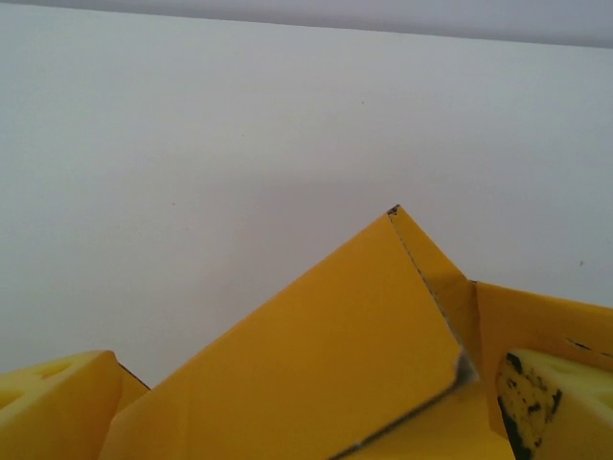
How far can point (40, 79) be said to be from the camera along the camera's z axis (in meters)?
0.318

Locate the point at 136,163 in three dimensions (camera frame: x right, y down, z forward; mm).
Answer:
(-130, -52, 291)

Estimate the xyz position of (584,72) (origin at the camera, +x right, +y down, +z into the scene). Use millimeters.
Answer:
(309, -173, 408)

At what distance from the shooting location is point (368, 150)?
1.059 feet

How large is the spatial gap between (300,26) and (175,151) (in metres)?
0.199

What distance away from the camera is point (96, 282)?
0.810 ft

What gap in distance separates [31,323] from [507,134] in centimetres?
40.9

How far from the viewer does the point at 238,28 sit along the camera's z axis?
375 millimetres

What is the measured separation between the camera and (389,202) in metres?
0.302

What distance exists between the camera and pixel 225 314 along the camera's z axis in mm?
247

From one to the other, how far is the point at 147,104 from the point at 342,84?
176mm

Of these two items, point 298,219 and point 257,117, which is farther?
point 257,117

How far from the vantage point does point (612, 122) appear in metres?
0.376

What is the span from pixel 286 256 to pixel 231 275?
0.136 feet

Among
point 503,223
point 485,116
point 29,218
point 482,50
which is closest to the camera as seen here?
point 29,218

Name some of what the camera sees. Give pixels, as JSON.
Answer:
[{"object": "paper box", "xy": [317, 355]}]

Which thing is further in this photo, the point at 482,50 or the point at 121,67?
the point at 482,50

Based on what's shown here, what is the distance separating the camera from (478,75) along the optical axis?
38.5 centimetres
